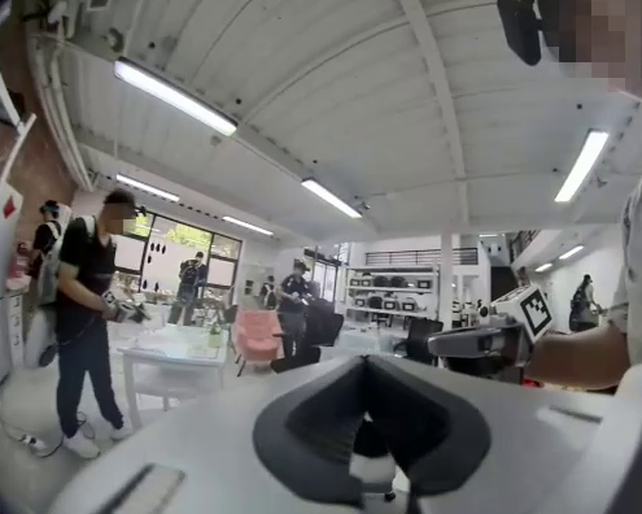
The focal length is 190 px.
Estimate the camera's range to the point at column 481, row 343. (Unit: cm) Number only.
18.4
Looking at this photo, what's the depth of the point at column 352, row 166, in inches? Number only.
97.7
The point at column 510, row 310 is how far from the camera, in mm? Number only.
187
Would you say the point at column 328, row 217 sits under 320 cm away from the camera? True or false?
false
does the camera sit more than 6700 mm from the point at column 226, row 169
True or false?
false
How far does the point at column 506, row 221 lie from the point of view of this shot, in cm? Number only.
257.8
